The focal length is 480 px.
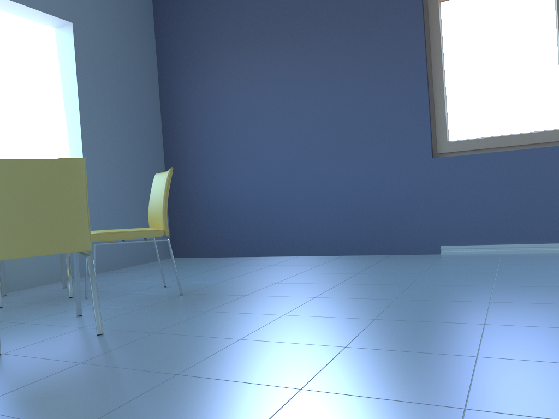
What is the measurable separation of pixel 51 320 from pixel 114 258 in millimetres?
1819

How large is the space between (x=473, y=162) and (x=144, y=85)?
294 centimetres

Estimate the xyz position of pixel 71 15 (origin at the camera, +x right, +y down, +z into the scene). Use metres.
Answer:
(-1.62, -1.51, 3.77)

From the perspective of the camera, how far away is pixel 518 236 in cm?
334

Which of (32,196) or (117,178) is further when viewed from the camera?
(117,178)

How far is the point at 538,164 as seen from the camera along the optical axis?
3272 millimetres

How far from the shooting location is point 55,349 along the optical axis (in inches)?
68.7

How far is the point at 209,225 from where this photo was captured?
14.7 ft

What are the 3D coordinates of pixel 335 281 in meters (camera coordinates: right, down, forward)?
(0.32, 0.41, 2.75)

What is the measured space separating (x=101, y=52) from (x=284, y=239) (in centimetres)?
219

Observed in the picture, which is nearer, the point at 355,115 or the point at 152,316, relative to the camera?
the point at 152,316

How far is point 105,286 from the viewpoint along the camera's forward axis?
3.18 m

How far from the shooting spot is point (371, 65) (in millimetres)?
3739

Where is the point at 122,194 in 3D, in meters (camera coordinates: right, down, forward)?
(-1.35, -0.13, 4.14)

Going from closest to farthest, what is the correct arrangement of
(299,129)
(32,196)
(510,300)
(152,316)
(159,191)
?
(32,196) < (510,300) < (152,316) < (159,191) < (299,129)

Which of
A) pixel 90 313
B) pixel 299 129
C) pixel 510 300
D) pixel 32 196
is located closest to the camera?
pixel 32 196

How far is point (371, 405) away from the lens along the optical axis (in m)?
1.10

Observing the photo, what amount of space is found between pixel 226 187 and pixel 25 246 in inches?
104

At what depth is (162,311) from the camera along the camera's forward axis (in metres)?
2.26

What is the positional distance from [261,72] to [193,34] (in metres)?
0.82

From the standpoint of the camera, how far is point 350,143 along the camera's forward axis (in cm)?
384

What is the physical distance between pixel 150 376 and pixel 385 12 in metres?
3.24
